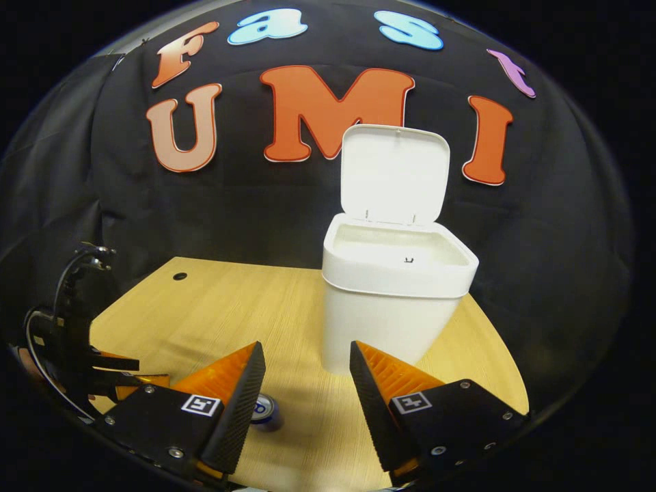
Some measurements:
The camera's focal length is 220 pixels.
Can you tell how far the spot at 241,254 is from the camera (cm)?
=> 70.5
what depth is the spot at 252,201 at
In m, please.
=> 0.574
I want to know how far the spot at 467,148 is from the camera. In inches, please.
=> 16.4
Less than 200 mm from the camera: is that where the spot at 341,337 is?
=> No.
